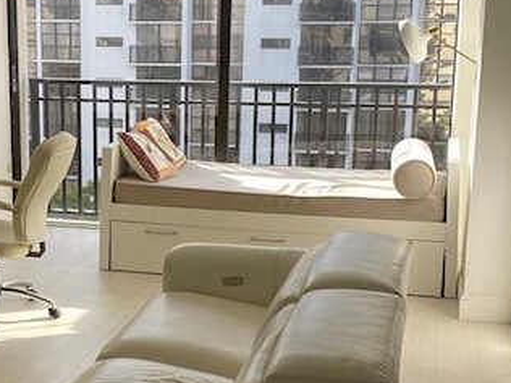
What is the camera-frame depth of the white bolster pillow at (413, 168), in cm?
547.7
